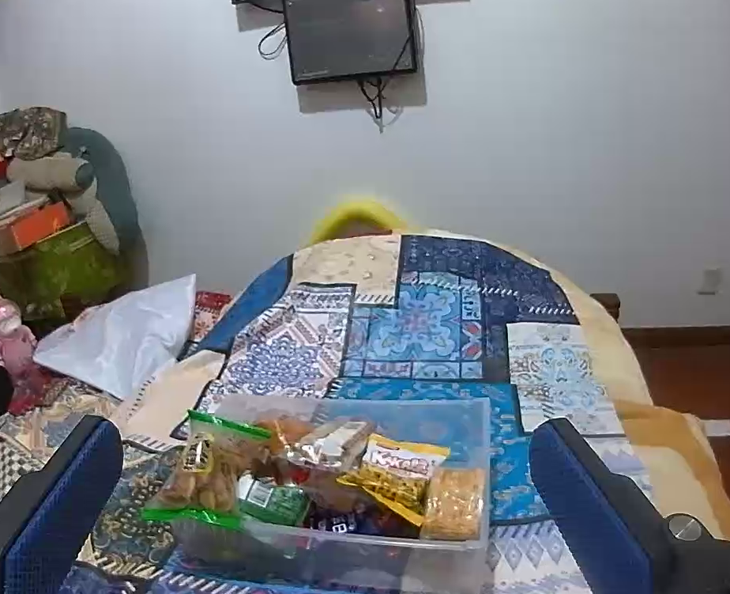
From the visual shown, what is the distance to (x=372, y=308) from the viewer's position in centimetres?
71.9

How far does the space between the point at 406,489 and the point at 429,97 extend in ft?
4.344

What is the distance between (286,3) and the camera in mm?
1282

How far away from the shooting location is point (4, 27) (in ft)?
4.985

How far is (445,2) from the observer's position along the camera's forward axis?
1.264 m

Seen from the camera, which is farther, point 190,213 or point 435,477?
point 190,213

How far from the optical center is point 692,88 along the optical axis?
1.193m

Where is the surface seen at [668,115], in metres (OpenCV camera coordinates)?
(0.975, -0.561, 1.253)

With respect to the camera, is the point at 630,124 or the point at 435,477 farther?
the point at 630,124

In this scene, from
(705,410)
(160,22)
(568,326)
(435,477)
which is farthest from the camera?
(160,22)

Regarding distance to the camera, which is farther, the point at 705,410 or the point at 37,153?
the point at 37,153

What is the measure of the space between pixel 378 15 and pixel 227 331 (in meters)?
1.021

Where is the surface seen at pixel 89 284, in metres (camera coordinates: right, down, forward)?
(-0.991, -0.043, 1.569)

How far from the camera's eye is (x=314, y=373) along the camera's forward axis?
0.668 metres

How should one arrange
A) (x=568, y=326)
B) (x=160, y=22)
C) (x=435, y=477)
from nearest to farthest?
1. (x=435, y=477)
2. (x=568, y=326)
3. (x=160, y=22)

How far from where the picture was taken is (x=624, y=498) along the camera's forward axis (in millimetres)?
80

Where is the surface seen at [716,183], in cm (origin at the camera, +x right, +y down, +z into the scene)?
(119.6, -36.7, 130.2)

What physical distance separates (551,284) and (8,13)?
7.853ft

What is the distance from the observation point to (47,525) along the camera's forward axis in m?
0.070

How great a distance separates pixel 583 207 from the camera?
145.1 cm

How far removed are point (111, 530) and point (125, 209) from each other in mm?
1527

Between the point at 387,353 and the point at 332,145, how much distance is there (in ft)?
3.398

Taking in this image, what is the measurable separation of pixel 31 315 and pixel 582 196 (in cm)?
194.9
